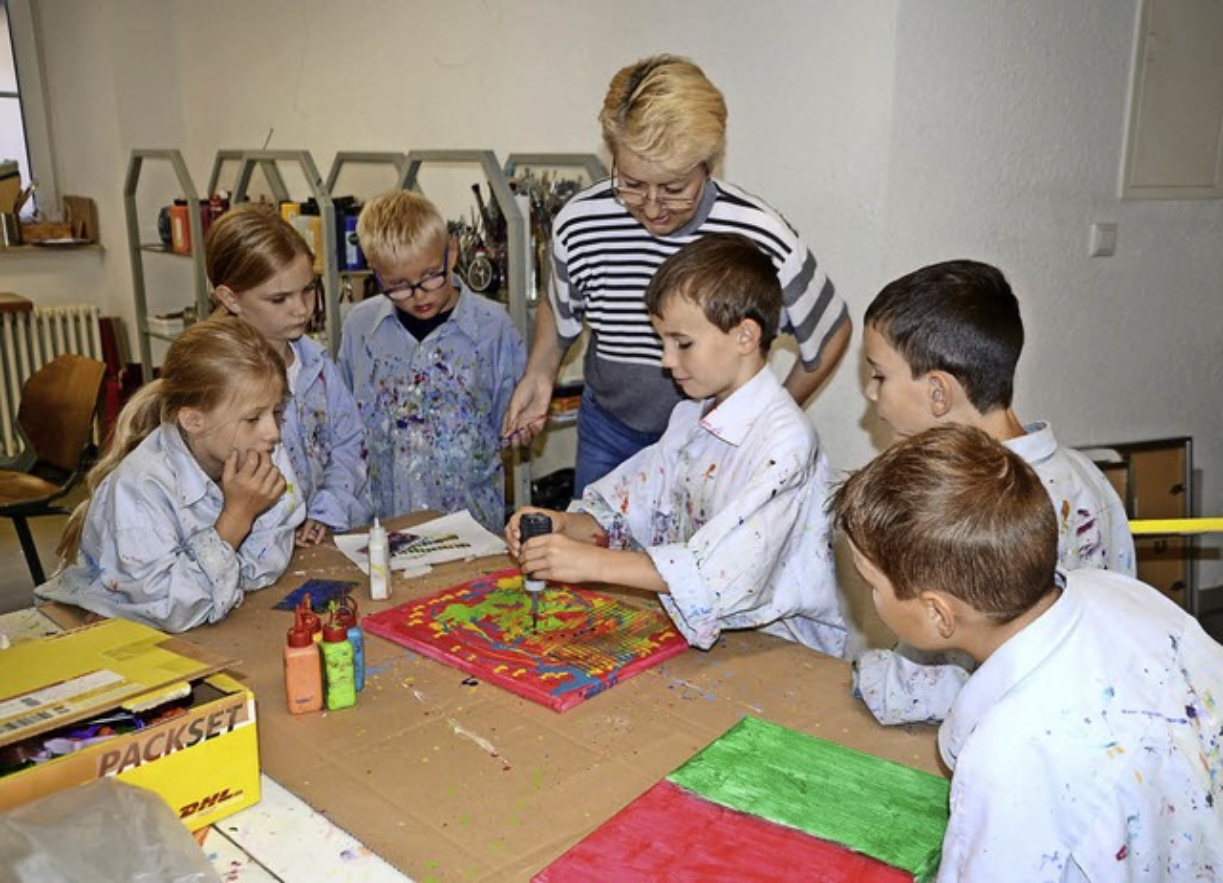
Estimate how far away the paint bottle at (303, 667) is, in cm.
144.1
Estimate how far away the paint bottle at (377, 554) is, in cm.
186.1
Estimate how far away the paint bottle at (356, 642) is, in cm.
150.3
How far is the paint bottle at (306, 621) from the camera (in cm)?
150.0
